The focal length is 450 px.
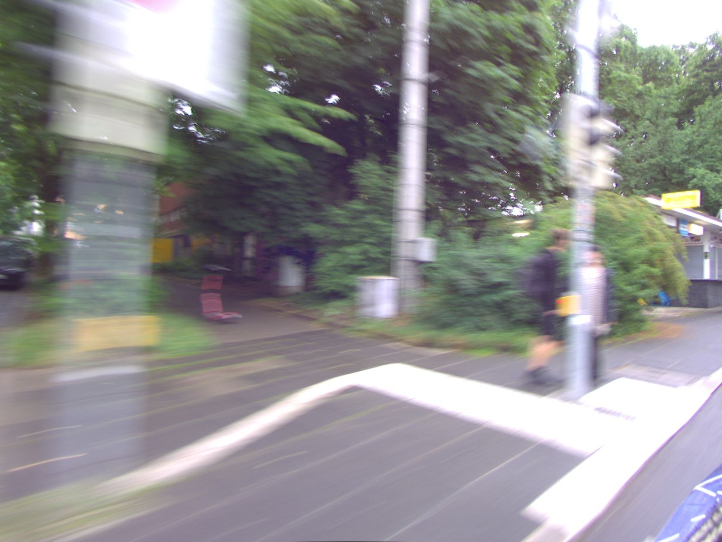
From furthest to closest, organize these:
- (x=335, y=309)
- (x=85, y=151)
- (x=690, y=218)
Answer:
(x=690, y=218), (x=335, y=309), (x=85, y=151)

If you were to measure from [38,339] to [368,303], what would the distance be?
229 inches

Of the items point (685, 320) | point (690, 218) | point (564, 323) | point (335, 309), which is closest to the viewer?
point (564, 323)

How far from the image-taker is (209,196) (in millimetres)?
13849

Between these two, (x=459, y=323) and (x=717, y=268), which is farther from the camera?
(x=717, y=268)

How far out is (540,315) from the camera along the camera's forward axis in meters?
5.51

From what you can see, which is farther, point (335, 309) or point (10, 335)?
point (335, 309)

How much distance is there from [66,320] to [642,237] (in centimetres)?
1102

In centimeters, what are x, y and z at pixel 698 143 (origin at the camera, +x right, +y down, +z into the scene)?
(1691, -614, 2277)

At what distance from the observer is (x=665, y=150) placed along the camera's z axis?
2089 cm

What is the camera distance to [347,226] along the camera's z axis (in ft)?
39.2

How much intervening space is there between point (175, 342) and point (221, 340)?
3.00 ft

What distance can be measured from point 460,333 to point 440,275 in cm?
108

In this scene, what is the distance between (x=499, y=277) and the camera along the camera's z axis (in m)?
7.81

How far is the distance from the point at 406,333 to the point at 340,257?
173 inches

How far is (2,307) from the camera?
419 inches

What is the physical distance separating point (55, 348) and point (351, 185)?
39.2ft

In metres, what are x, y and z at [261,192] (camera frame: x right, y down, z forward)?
(-2.90, -2.20, 12.99)

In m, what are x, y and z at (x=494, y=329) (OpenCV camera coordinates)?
(2.27, 0.94, 7.68)

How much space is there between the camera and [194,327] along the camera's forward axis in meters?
8.65

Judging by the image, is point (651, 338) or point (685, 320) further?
point (685, 320)

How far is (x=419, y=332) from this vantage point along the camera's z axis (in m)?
7.66

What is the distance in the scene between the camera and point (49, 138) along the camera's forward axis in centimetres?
706
